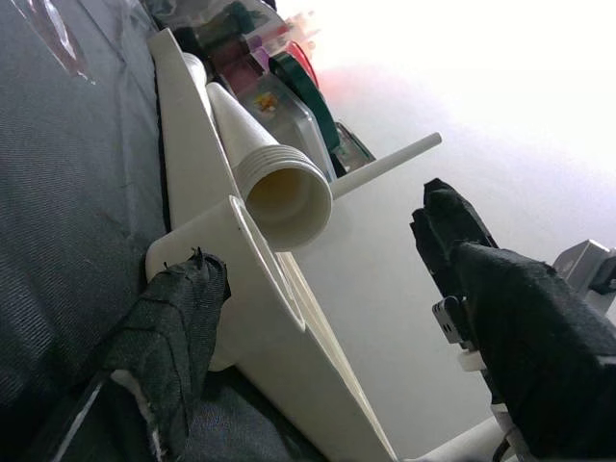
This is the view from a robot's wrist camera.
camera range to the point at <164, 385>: 0.07 m
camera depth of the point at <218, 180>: 0.23 m
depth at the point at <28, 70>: 0.15 m
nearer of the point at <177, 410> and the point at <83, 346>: The point at <177, 410>
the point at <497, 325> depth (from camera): 0.08 m
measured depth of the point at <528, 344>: 0.07 m
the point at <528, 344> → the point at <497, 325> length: 0.01 m
